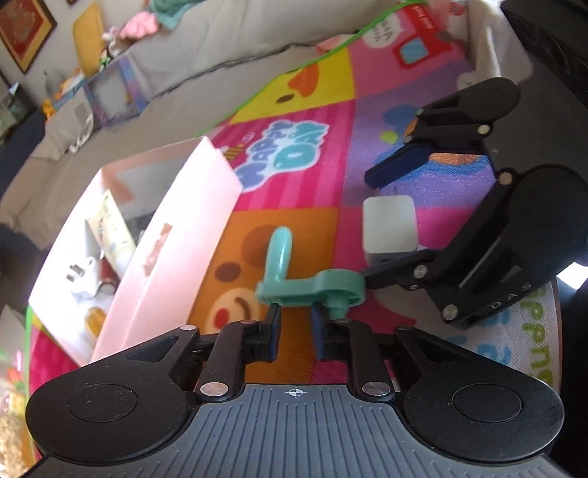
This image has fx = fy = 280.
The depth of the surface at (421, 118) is 17.0 centimetres.
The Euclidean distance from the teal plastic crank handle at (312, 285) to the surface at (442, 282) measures 6.5 centimetres.
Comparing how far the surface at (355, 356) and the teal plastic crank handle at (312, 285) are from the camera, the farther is the teal plastic crank handle at (312, 285).
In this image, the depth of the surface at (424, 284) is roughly 12.2 centimetres.
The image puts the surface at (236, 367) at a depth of 6.9 centimetres.
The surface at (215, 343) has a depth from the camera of 8.2 centimetres.
